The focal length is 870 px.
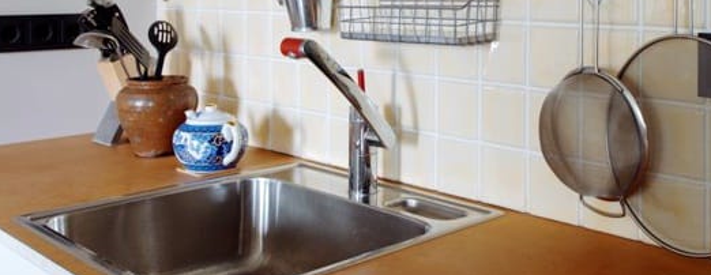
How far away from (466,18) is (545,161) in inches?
10.4

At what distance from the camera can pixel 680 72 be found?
1104 millimetres

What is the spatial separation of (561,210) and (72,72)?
125 cm

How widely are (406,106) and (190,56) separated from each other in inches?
29.4

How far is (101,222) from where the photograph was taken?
1460 millimetres

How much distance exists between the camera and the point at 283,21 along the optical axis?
1788 mm

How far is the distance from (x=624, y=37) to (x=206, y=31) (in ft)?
3.66

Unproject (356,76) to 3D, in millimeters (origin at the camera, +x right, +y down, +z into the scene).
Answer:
(2, -113, 1627)

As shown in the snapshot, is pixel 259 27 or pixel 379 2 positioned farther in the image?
pixel 259 27

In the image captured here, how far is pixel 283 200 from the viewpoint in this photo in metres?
1.61

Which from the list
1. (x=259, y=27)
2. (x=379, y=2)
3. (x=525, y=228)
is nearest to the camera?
(x=525, y=228)

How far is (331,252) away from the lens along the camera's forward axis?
4.89 ft

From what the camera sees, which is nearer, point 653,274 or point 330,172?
point 653,274

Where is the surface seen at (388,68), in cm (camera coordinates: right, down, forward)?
(6, -12, 156)

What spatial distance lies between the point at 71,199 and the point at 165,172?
24 centimetres

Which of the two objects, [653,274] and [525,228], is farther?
[525,228]

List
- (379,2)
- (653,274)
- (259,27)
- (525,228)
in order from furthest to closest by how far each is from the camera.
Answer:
(259,27), (379,2), (525,228), (653,274)

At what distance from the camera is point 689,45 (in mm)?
1087

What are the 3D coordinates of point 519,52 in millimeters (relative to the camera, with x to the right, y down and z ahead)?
(254, -132, 1329)

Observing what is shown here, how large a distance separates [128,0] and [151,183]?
26.1 inches

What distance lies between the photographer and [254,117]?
1.93m

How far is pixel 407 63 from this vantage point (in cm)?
153

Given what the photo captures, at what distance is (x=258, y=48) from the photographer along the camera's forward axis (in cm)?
188
